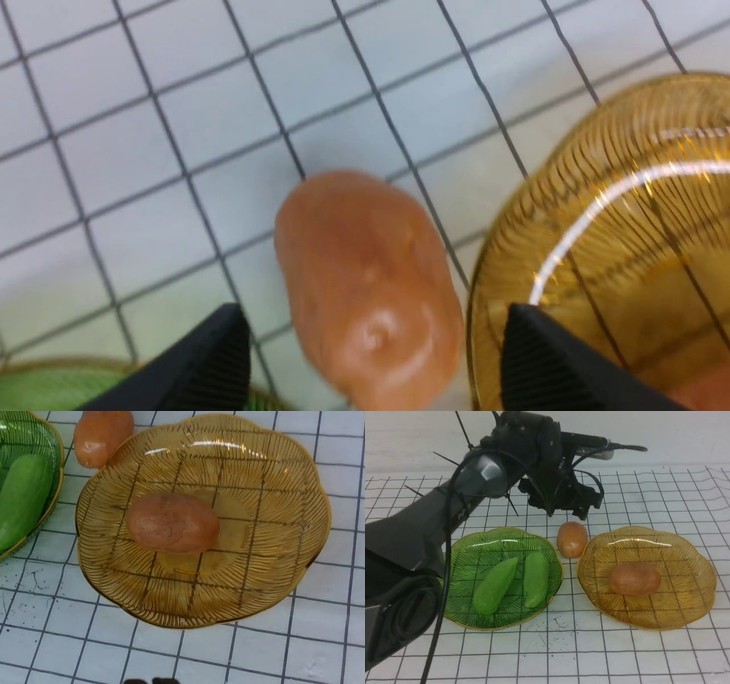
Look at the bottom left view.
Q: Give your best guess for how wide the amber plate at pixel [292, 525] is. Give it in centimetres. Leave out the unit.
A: 24.8
